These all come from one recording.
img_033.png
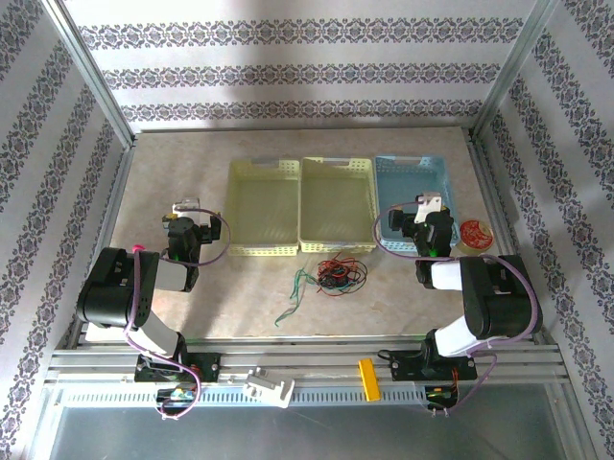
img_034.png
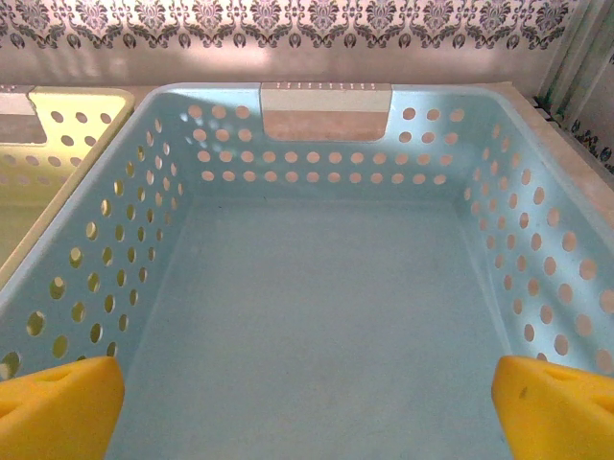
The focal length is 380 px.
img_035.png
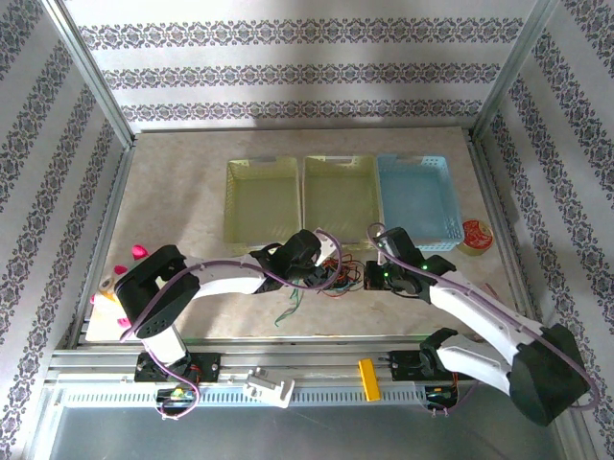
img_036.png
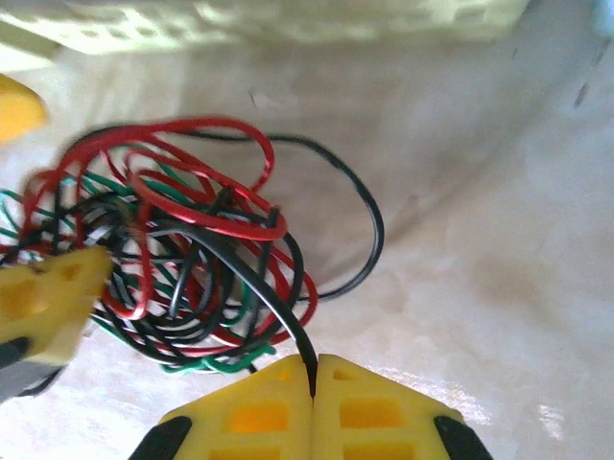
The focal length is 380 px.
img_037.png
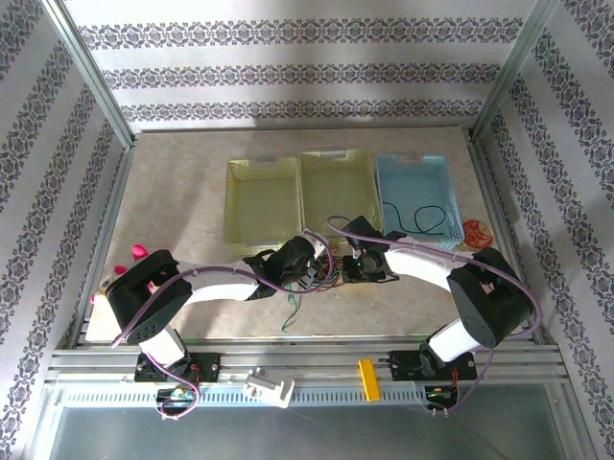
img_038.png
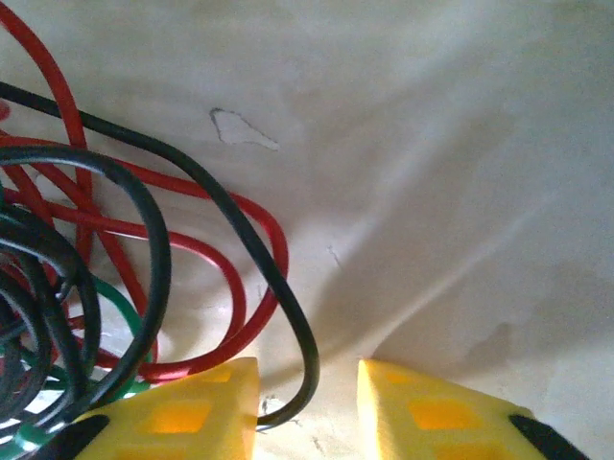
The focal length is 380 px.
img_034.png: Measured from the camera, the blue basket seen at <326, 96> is 23.2 cm away.
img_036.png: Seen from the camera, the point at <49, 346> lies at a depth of 9.9 cm.
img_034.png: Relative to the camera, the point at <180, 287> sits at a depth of 21.7 cm.
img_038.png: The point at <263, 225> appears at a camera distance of 8.5 cm.
